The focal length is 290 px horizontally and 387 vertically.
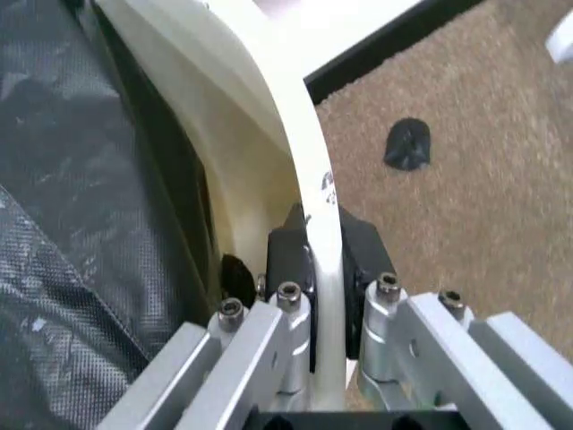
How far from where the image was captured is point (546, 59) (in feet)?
1.215

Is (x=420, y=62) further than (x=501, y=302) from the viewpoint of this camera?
Yes

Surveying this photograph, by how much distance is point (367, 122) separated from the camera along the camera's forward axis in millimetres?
454

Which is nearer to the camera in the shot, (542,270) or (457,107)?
(542,270)

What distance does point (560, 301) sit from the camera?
12.68 inches

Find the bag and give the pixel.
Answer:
(90,179)

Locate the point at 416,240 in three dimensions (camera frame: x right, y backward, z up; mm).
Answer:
(181, -395, -24)

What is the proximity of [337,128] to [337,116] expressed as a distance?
0.65 inches

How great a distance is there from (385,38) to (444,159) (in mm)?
158

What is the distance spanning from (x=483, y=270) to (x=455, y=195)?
0.078 meters

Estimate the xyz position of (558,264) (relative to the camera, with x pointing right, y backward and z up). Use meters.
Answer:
(0.313, -0.329, -0.041)

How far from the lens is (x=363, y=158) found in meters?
0.448

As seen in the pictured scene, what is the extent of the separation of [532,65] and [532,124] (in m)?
0.061

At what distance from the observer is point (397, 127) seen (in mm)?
432

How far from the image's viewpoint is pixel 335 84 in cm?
47.2

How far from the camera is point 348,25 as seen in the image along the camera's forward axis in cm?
40.3

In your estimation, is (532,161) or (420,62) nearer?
(532,161)

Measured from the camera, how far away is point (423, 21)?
16.43 inches
